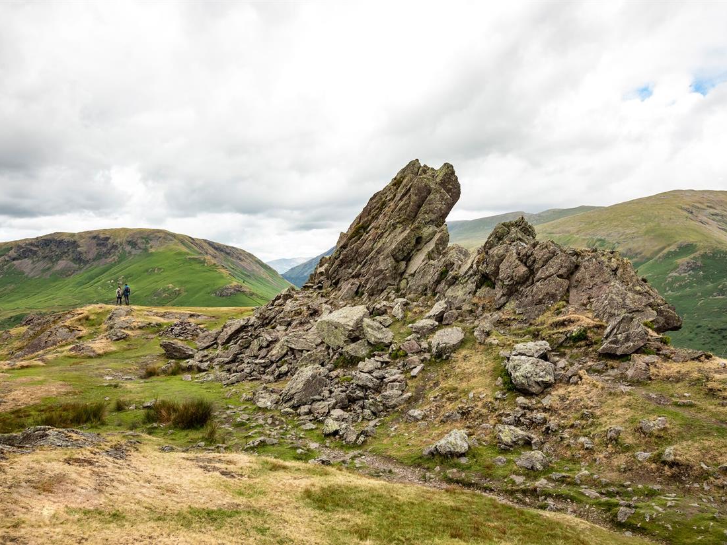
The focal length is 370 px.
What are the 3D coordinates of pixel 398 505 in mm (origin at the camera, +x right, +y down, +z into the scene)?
(2359, 15802, 24830)

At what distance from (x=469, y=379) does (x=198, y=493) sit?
2906 centimetres

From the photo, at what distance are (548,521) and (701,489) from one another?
9782 mm

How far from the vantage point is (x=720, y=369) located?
31.6m

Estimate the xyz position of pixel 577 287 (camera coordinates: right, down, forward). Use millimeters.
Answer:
(27957, 2036, 47699)

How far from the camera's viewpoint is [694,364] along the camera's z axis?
33.2 m

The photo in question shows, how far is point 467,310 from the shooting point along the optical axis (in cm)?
5389

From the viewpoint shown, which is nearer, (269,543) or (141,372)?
(269,543)

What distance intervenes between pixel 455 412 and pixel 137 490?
90.5ft

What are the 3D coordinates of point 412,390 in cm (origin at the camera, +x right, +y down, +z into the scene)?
(590, 1417, 4382)

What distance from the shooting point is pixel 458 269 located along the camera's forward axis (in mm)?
61921

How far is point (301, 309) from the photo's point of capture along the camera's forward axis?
7604cm

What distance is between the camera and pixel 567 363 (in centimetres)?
3824

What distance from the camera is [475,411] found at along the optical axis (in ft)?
120

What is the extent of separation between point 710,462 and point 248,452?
36.1m

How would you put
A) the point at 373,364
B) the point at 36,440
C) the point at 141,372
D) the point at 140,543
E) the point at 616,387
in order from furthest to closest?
the point at 141,372
the point at 373,364
the point at 616,387
the point at 36,440
the point at 140,543

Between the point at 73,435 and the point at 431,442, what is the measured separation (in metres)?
29.7

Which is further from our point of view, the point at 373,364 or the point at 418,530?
the point at 373,364

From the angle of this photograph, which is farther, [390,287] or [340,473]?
[390,287]

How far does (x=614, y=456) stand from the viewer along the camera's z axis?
27.3 metres

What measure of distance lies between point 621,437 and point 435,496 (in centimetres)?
1508

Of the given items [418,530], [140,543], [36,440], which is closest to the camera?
[140,543]

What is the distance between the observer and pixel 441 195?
77.2 m
